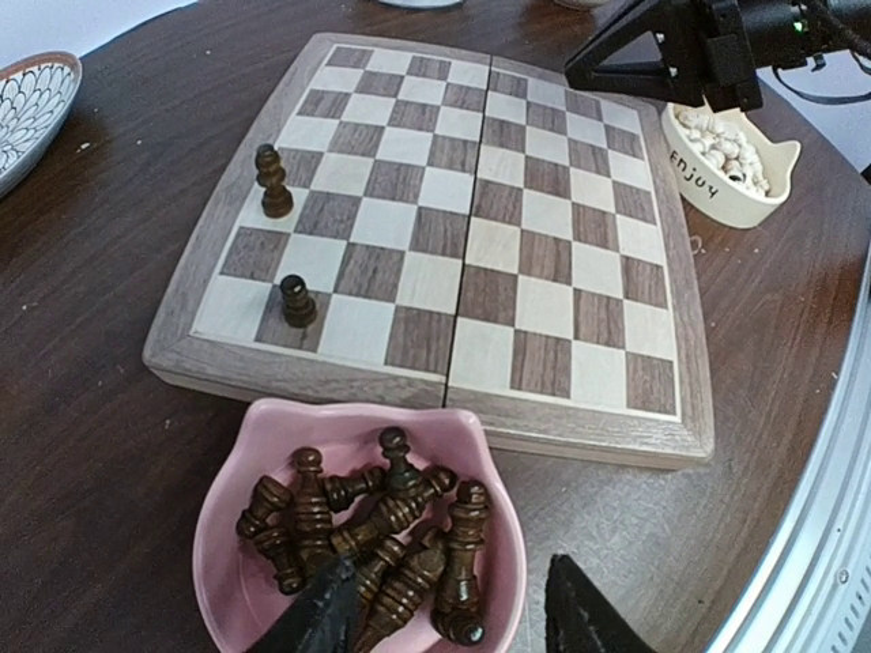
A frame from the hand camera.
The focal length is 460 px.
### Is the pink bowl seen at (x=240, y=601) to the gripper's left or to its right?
Left

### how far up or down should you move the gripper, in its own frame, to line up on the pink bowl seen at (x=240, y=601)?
0.075 metres down

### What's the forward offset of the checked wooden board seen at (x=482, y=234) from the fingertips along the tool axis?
Approx. 0.173 metres

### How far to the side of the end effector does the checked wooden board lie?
0.015 metres to the right

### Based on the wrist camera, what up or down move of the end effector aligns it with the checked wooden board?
0.040 metres up

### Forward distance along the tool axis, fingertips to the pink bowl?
Approx. 0.032 metres

